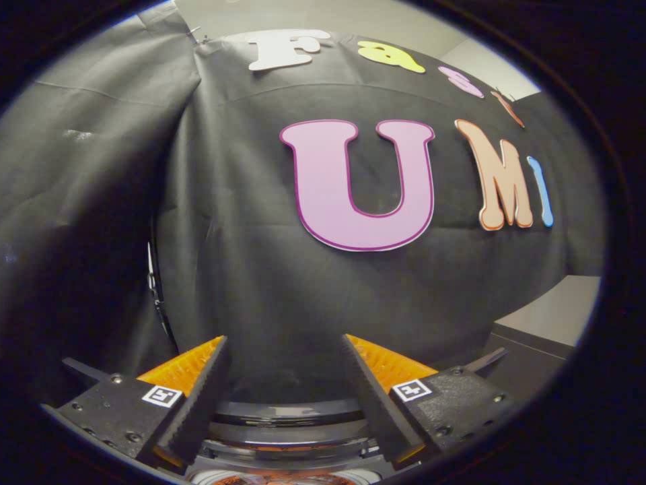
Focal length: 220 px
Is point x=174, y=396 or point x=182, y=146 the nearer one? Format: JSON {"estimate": "point x=174, y=396"}
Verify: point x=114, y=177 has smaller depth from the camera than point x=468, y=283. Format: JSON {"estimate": true}
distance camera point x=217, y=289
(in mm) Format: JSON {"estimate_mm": 358}
